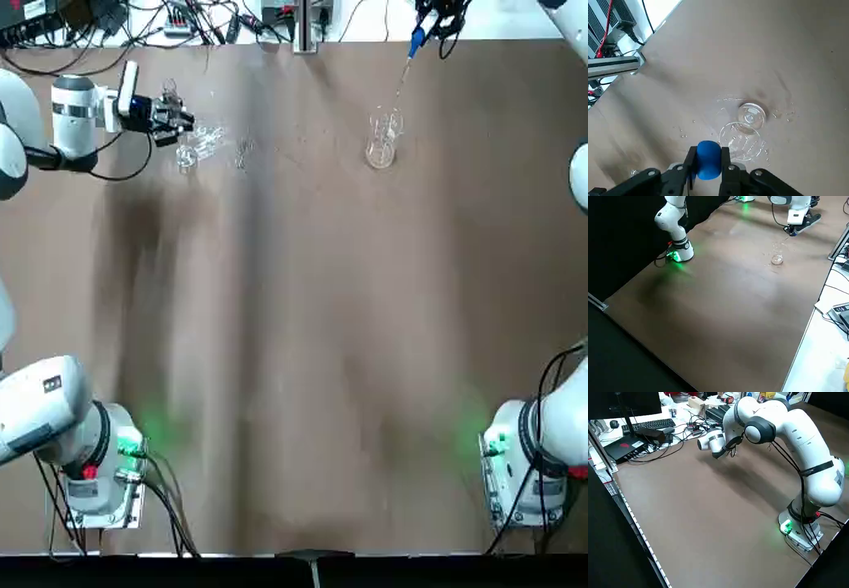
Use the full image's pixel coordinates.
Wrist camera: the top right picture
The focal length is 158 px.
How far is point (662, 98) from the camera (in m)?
0.523
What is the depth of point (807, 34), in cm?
32.8
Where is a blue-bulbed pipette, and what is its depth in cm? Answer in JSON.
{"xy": [709, 165], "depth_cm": 13.0}
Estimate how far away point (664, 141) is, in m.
0.583
